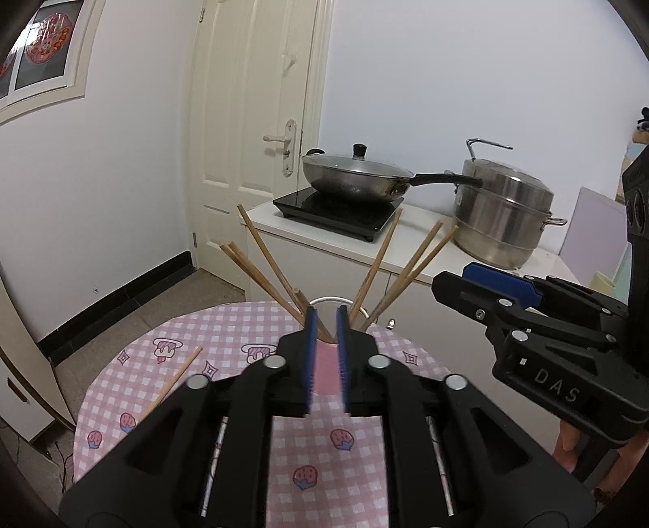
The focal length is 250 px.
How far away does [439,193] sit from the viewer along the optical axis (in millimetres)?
847

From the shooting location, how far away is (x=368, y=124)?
85.1cm

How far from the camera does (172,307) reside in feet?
4.271

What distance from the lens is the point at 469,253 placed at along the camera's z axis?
1.865ft

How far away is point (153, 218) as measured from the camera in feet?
4.340

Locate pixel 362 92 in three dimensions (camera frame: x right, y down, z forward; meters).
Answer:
(0.132, -0.595, 0.807)

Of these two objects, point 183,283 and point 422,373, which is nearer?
point 422,373

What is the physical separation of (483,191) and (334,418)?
0.554m

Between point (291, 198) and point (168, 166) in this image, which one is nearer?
point (291, 198)

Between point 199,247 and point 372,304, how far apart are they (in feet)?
4.806

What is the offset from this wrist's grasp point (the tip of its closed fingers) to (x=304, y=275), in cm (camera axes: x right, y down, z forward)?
(-5.3, 2.6, 46.7)

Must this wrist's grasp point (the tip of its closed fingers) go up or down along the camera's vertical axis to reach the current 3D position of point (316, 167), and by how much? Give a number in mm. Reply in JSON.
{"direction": "up", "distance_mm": 243}

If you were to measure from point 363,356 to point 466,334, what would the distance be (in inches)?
19.76

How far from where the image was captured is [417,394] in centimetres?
6.1

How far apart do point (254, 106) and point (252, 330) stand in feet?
3.465

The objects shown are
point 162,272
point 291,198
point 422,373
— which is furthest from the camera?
point 162,272

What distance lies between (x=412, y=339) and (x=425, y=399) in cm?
52.4

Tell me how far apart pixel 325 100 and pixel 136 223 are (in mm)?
1287

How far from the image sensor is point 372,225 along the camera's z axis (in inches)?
22.09

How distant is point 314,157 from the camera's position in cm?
69.1

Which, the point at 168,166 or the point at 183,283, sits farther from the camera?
the point at 183,283

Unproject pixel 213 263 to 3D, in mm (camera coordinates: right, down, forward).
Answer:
(-780, 88, 1601)

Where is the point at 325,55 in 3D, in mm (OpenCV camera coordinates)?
(-4, -786, 788)

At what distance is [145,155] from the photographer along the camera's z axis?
1123 millimetres

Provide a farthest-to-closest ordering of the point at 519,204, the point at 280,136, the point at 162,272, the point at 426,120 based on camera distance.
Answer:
the point at 162,272
the point at 280,136
the point at 426,120
the point at 519,204

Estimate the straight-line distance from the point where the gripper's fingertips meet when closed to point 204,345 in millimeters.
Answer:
300

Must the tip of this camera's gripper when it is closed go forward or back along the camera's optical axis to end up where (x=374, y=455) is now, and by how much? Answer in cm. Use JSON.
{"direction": "forward", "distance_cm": 8.5}
